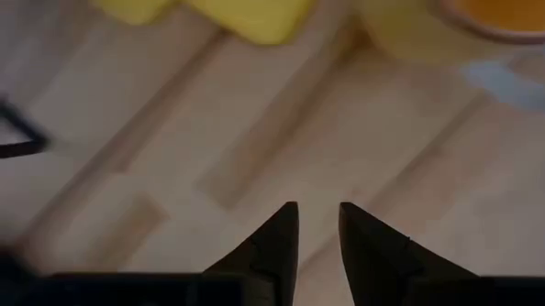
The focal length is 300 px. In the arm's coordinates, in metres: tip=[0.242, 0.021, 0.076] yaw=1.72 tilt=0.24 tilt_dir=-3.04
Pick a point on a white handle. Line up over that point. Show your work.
White handle: pixel (517, 91)
Spot straight below the gripper: (310, 183)
Offset right in the picture ≈ 0.128 m
Offset up in the picture ≈ 0.058 m
Picture right, in the arm's axes = (cos(yaw), sin(yaw)) = (cos(1.72), sin(1.72)) = (-0.149, 0.989)
Picture up, in the arm's axes = (-sin(yaw), cos(yaw)) = (-0.989, -0.149)
Move = offset right * picture right + offset up * picture up = 0.128 * (-0.149, 0.989) + 0.058 * (-0.989, -0.149) = (-0.076, 0.118) m
New position = tip + move = (0.242, 0.021) + (-0.076, 0.118) = (0.166, 0.139) m
Distance to move = sqrt((-0.076)^2 + 0.118^2) = 0.140 m
Lined up to begin with (within 0.02 m)? 0.140 >= 0.02, so no
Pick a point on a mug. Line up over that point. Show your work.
Mug: pixel (515, 19)
Spot straight below the gripper: (310, 183)
Offset right in the picture ≈ 0.057 m
Offset up in the picture ≈ 0.066 m
Picture right, in the arm's axes = (cos(yaw), sin(yaw)) = (cos(1.72), sin(1.72)) = (-0.149, 0.989)
Picture up, in the arm's axes = (-sin(yaw), cos(yaw)) = (-0.989, -0.149)
Move = offset right * picture right + offset up * picture up = 0.057 * (-0.149, 0.989) + 0.066 * (-0.989, -0.149) = (-0.074, 0.047) m
New position = tip + move = (0.242, 0.021) + (-0.074, 0.047) = (0.168, 0.068) m
Distance to move = sqrt((-0.074)^2 + 0.047^2) = 0.088 m
Lined up to begin with (within 0.02 m)? 0.088 >= 0.02, so no
